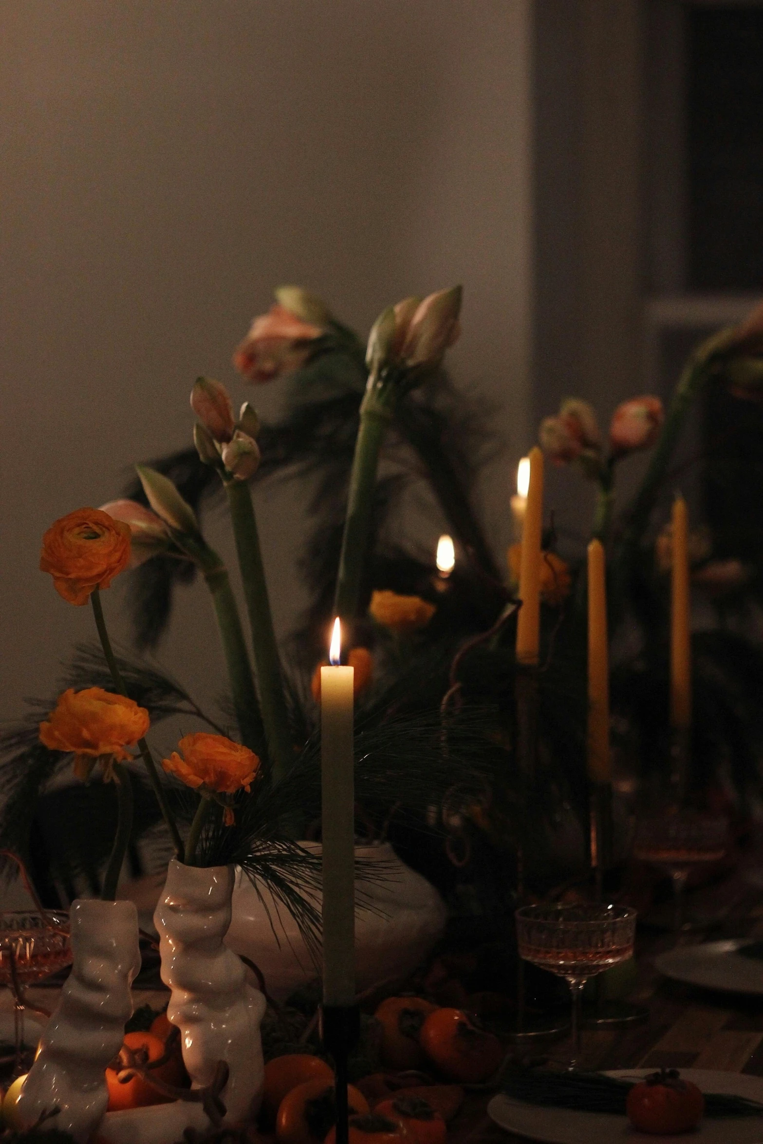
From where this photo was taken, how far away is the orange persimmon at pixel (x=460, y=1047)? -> 1.68 metres.
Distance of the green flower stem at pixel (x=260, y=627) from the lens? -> 1.90 metres.
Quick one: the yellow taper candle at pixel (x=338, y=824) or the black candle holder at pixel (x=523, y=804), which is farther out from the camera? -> The black candle holder.
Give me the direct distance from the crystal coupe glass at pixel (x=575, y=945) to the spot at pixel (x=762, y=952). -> 0.42 metres.
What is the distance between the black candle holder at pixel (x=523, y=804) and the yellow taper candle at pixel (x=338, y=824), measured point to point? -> 0.45 metres.
